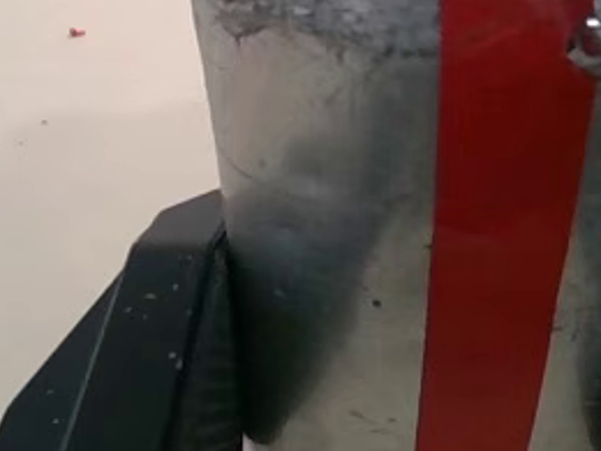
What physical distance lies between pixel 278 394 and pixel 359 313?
0.049ft

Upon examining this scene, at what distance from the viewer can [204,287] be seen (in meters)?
0.075

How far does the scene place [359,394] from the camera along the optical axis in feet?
0.245

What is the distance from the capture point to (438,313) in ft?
0.222

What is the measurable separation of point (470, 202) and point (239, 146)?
19 mm

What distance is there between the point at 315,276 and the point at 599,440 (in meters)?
0.031

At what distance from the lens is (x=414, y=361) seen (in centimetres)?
7.1

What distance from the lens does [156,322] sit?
7.1cm

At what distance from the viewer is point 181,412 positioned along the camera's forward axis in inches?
2.56

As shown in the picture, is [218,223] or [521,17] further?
[218,223]

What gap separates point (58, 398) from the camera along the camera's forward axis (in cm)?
6.7

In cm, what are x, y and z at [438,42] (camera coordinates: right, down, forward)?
(0.9, -1.2, 5.7)

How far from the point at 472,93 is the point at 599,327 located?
0.023m

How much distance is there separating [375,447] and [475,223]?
0.024 meters

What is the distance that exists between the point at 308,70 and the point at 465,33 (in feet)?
0.037

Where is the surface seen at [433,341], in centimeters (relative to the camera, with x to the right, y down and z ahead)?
(1.0, 0.9, 6.9)

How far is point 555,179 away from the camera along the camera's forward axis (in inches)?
2.40

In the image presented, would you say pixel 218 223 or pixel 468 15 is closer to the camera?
pixel 468 15

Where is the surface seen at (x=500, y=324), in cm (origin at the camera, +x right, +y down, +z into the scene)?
(1.5, 0.7, 6.8)

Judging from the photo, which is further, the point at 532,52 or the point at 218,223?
the point at 218,223

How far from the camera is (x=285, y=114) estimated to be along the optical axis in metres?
0.065
